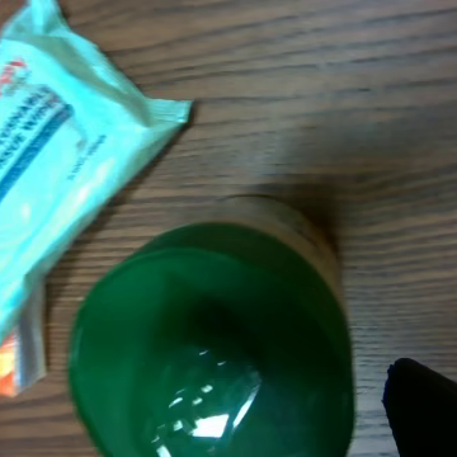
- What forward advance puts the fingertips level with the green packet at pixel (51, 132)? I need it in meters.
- 0.081 m.
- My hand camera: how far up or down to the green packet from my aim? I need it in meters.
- 0.039 m up.
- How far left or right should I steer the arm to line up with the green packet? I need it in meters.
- 0.052 m left.
